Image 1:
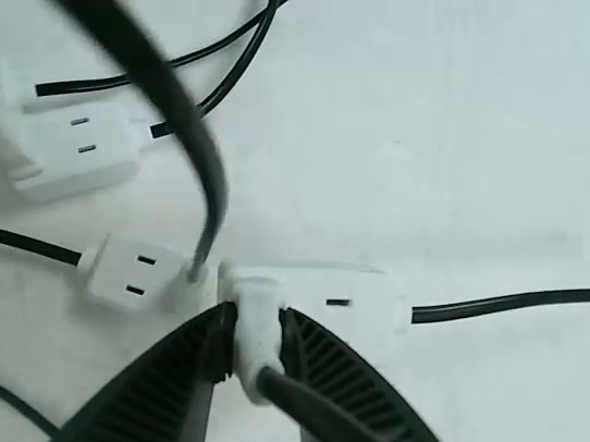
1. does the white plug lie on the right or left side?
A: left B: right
A
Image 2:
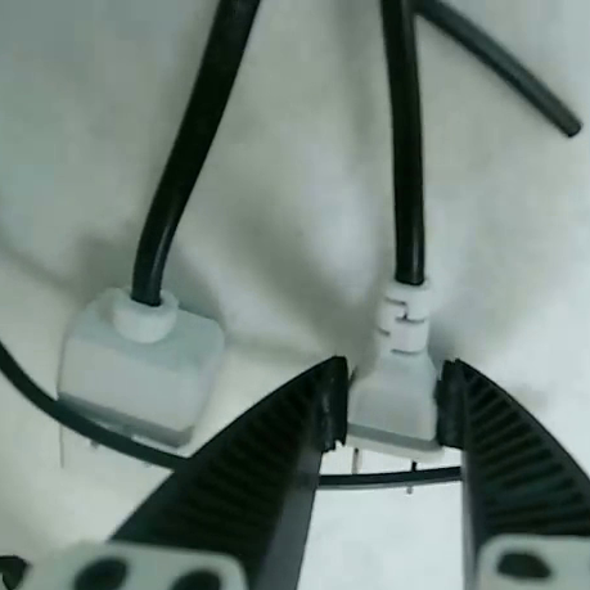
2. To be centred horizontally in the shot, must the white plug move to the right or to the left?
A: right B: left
B
